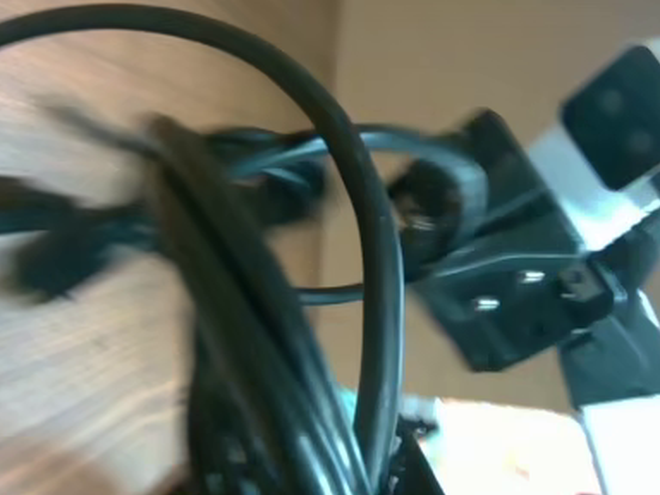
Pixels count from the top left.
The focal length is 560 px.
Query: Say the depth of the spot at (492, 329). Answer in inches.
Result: 9 in.
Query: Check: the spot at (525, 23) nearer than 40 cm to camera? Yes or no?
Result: No.
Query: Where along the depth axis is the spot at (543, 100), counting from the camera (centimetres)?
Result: 89 cm.
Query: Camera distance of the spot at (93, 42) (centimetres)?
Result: 40 cm.
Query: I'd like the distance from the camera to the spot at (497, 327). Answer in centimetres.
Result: 22 cm.
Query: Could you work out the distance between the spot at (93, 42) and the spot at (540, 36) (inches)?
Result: 28 in.
